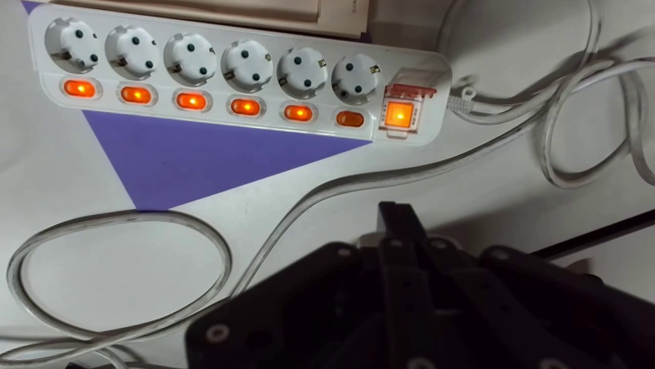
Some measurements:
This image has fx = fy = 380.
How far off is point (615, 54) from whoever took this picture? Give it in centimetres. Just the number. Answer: 33.3
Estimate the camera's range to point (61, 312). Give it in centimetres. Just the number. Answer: 40.5
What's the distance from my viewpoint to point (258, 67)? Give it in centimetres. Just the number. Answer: 30.1
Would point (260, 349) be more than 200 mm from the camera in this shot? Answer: no
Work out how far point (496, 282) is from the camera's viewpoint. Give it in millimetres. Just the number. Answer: 99
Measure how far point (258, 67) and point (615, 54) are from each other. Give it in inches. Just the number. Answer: 12.3
